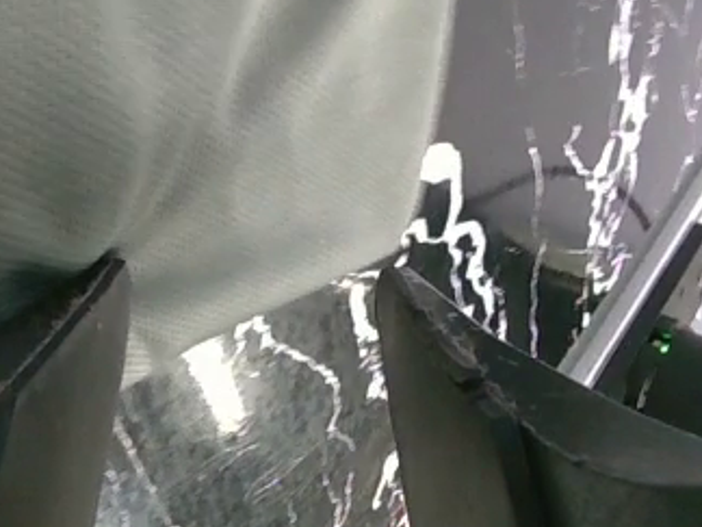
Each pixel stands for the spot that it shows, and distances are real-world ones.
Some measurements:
Q: Next, the distance between the point at x=22, y=328 and the point at x=163, y=252. A rough figure will do.
A: Around 2 inches.
Q: How much greater is the camera distance to the point at x=462, y=178 than to the point at x=601, y=454? A rough figure will do.
A: Around 7 inches.
Q: From the camera, how far is the point at x=625, y=53? A rough figure will do.
A: Around 14 inches.
Q: Please estimate how far the point at x=601, y=454 lies from the point at x=625, y=53. A rough figure will do.
A: Around 12 inches.
Q: If I'm looking through this camera, how far away is the point at x=241, y=374? A rough figure will do.
A: Around 8 inches.
Q: Please report the distance between the lens and the point at x=163, y=252. A rough figure will do.
A: Around 6 inches.
